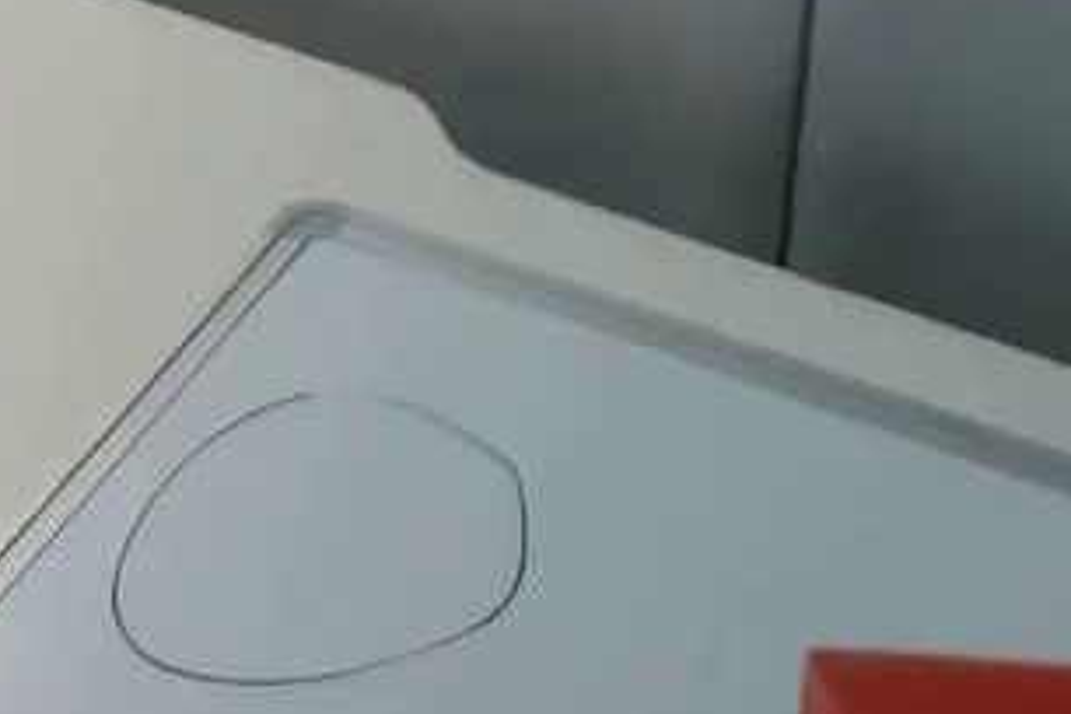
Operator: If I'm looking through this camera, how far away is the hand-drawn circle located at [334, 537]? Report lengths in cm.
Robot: 68.8
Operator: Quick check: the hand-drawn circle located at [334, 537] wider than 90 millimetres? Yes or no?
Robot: Yes
